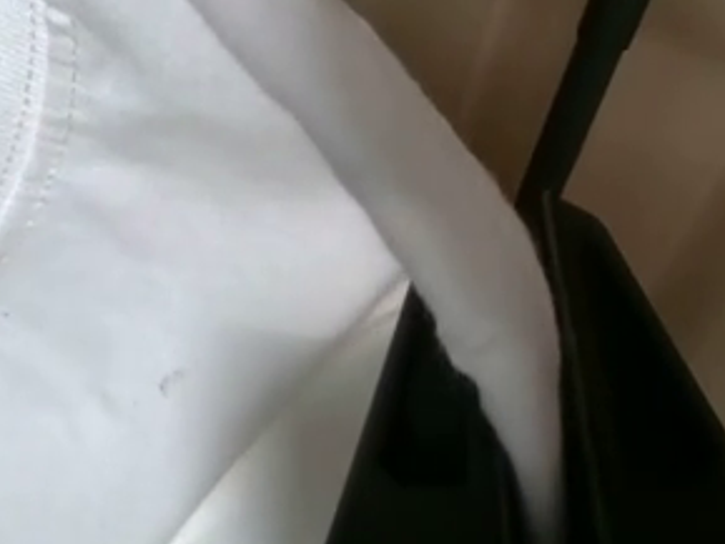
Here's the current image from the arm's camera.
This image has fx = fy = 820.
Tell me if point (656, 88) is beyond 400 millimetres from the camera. yes
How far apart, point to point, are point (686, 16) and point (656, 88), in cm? around 5.3 centimetres
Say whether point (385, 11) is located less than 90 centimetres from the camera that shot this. yes
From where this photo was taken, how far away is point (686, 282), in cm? around 60.3 centimetres
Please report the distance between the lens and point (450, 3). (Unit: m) around 0.555 metres
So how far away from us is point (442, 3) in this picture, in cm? around 55.7 centimetres
